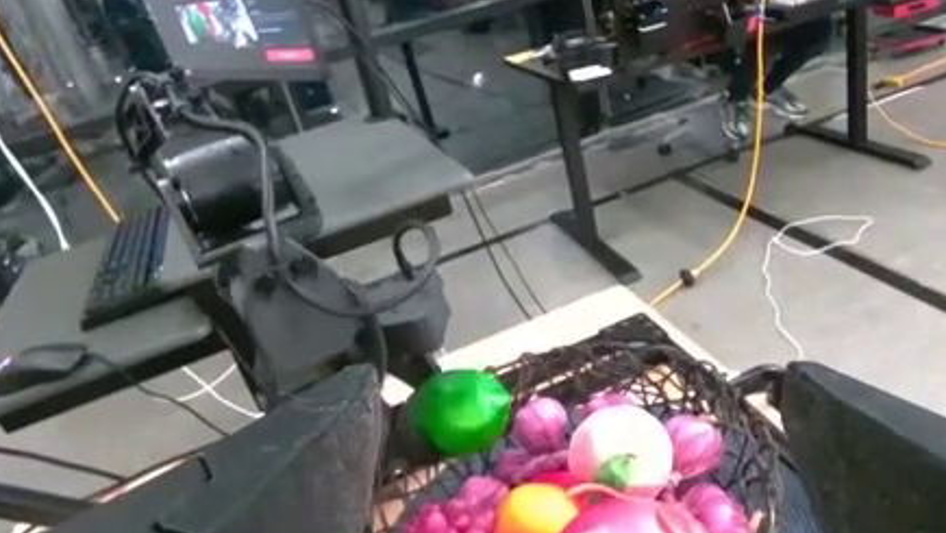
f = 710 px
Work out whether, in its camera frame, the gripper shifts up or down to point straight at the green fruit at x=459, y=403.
Down
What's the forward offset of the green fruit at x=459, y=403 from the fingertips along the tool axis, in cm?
36.8 cm
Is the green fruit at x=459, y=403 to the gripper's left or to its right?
Left
